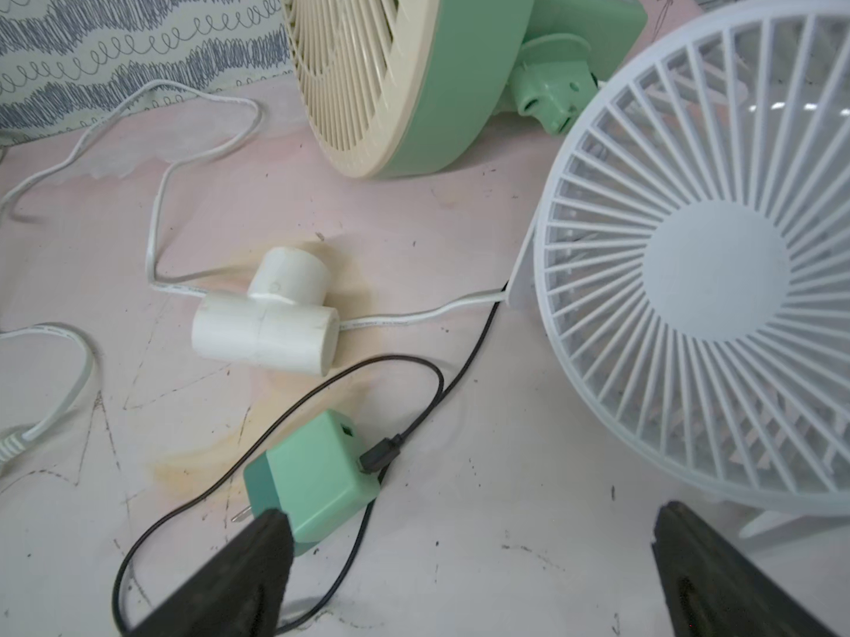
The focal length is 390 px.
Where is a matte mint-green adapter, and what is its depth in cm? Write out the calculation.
Pixel: (307, 477)
Endpoints: (283, 440), (341, 524)
Size in the image = √((341 − 283)² + (524 − 440)²) = 102 px
True size ≈ 4.2 cm
Distance = focal length × true size / size in the image = 390 × 4.2 / 102 = 16.1 cm
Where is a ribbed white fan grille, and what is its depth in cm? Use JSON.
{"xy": [787, 227], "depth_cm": 10.2}
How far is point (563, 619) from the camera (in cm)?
15.7
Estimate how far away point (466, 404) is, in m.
0.20
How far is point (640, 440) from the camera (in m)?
0.14
